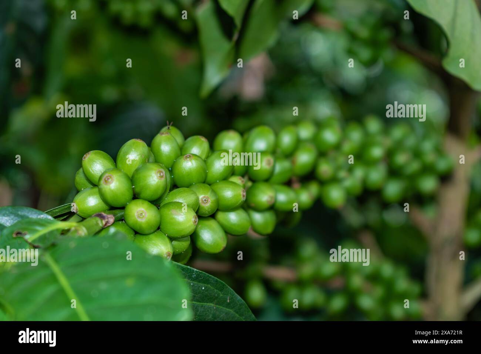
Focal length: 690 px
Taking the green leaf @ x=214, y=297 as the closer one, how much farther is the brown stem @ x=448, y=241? ~171mm
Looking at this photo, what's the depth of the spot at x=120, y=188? ~285mm
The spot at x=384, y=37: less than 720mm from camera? yes
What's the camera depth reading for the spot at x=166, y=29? ~608mm
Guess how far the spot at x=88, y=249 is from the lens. ~248mm
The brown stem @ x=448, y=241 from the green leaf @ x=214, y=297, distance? ~230mm
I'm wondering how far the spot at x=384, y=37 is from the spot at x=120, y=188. ~262mm
